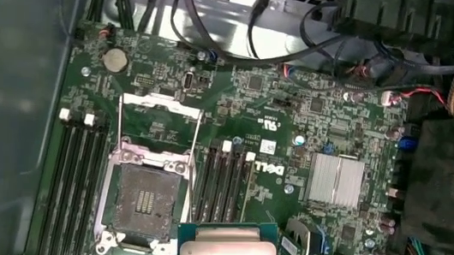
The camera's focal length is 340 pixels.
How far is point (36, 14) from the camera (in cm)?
22.3
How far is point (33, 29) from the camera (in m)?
0.22
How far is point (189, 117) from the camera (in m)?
0.30
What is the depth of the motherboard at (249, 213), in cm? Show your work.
True span ≈ 30.9 cm
Endpoints: (44, 169), (386, 243)
Span in the image = √((386 − 44)² + (243 − 169)²) = 350 px
Distance = focal length × true span ÷ span in the image = 340 × 30.9 ÷ 350 = 30.0 cm
